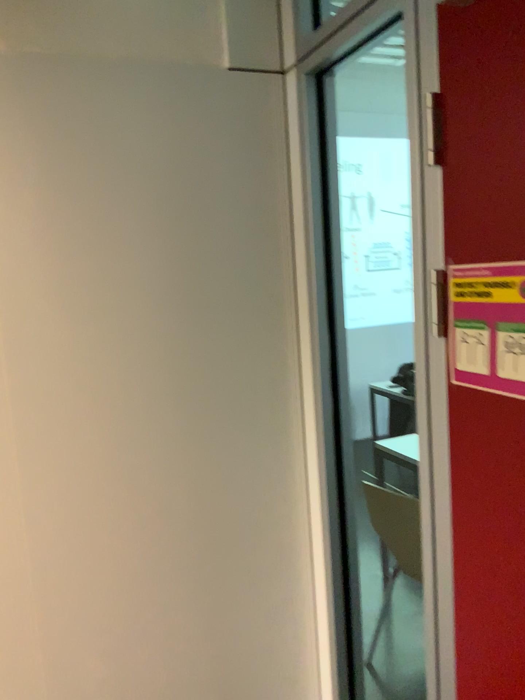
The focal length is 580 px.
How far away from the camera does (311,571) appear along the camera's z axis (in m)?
1.67

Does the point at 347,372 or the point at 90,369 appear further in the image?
the point at 347,372

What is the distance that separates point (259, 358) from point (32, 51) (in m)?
0.90

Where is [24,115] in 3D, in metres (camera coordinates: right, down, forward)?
(-0.53, -0.51, 1.29)

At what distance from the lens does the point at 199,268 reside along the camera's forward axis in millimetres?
1468

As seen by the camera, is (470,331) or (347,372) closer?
(470,331)

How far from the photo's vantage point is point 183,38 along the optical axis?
1426 mm

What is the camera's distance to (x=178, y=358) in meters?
1.46

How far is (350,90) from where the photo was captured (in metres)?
1.61

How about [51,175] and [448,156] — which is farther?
[51,175]

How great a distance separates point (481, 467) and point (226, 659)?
1.00 meters

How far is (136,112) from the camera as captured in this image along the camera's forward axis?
138 cm

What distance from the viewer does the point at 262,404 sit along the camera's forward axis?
1.57 meters

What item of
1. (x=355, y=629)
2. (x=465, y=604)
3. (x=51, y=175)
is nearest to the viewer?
(x=465, y=604)

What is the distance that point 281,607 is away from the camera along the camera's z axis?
1643 mm

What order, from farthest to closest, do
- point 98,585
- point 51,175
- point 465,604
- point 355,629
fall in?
point 355,629 > point 98,585 > point 51,175 > point 465,604

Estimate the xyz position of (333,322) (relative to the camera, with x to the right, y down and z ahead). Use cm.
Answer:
(19, -5, 153)

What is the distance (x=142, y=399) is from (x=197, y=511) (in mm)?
336

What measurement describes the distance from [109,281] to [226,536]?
0.74 meters

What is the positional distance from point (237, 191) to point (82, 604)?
1099mm

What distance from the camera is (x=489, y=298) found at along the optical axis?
0.92 meters

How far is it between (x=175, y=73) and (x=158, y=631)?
140cm

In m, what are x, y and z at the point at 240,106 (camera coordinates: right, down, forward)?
(-0.05, -0.60, 1.48)
